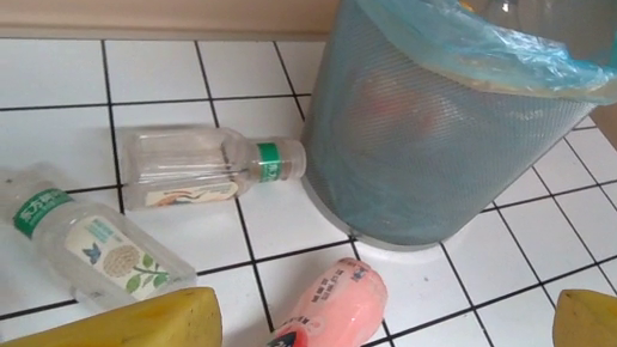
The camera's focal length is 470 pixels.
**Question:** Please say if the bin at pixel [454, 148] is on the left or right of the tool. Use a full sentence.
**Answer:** Measured against the claw, the bin at pixel [454, 148] lies right.

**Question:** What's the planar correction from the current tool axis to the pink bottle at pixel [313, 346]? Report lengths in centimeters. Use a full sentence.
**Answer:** To line the gripper up with the pink bottle at pixel [313, 346] in its own frame, it should move 5.1 cm to the left and 21.4 cm down.

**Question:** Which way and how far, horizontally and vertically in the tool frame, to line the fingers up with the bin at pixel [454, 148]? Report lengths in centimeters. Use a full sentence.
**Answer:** In gripper coordinates, pointing the fingers straight at the bin at pixel [454, 148] calls for a shift of 5.3 cm to the right and 9.1 cm down.

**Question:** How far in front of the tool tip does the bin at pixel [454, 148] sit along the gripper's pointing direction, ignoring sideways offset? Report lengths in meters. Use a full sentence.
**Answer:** The along-axis distance from the fingertips to the bin at pixel [454, 148] works out to 0.244 m.

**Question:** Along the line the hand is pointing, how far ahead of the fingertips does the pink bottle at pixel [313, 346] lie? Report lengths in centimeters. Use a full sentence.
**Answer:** Measured along the approach axis, the fingertips are short of the pink bottle at pixel [313, 346] by 17.0 cm.

